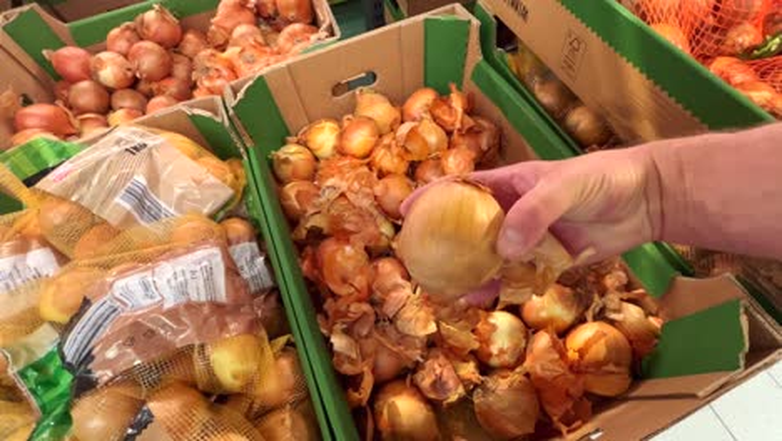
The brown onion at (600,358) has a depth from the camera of 68.2 centimeters.
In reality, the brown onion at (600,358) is 7.3 centimeters wide.
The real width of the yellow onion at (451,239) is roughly 9.2 centimeters.
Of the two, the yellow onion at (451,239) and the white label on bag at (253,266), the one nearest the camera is the yellow onion.
